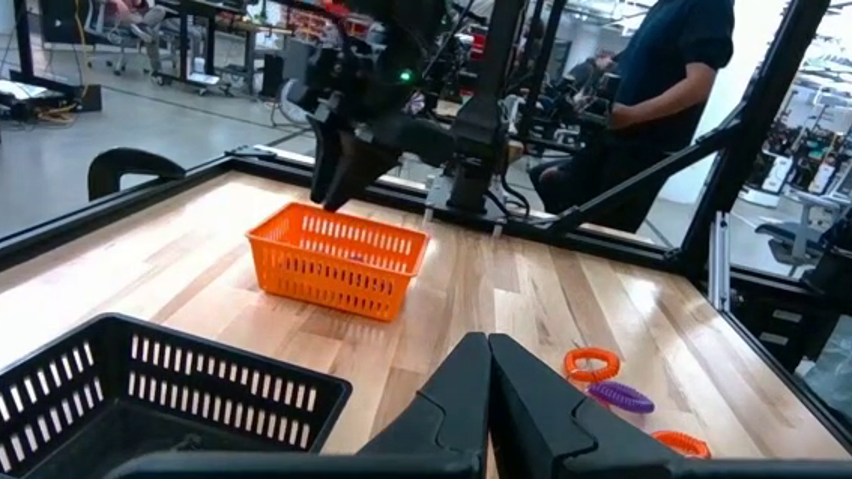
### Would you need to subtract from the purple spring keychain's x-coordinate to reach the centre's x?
yes

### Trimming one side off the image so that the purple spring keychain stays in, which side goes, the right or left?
left

